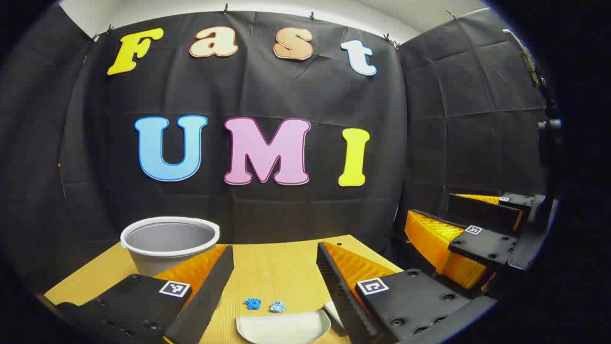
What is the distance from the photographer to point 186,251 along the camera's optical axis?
260 millimetres

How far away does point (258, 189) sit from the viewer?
2.374 feet

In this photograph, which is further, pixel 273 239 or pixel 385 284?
pixel 273 239

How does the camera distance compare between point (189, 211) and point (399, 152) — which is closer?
point (189, 211)

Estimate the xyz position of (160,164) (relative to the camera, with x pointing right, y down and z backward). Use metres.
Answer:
(-0.543, -0.026, -0.591)

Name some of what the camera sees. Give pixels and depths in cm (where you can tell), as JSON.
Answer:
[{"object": "white dustpan", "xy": [280, 331]}, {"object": "white broom", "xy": [333, 312]}, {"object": "wooden desktop", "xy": [271, 270], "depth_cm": 54.4}, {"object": "white garbage bin", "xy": [168, 243], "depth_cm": 37.3}]

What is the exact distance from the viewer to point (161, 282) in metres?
0.06

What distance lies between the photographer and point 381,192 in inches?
34.85

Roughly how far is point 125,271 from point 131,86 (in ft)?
2.80

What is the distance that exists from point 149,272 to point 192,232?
0.584ft

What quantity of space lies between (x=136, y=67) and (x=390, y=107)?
4.181ft

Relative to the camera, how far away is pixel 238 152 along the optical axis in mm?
702

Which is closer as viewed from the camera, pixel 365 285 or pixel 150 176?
pixel 365 285

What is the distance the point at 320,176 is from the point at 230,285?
0.56m

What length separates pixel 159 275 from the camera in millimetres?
73

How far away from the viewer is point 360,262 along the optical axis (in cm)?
11.1

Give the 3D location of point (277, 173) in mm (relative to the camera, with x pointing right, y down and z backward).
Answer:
(-107, 8, -741)

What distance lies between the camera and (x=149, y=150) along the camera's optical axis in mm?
575
